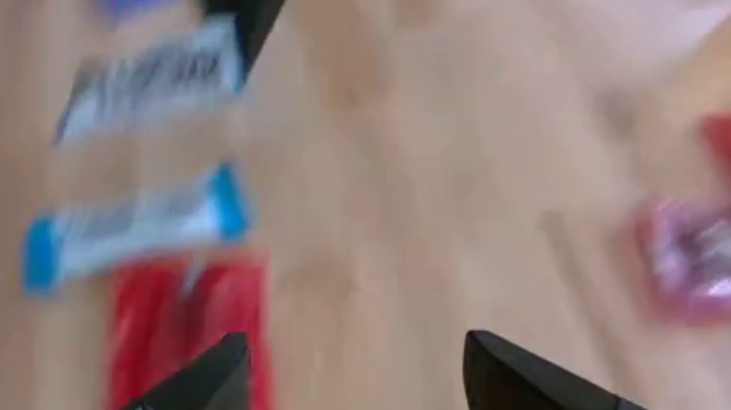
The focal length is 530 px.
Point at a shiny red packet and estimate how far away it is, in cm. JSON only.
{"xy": [178, 314], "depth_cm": 21.1}
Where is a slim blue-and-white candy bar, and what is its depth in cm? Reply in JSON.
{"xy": [87, 239], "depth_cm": 22.2}
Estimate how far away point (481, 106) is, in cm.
26.6
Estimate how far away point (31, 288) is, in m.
0.217
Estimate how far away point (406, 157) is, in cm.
25.3
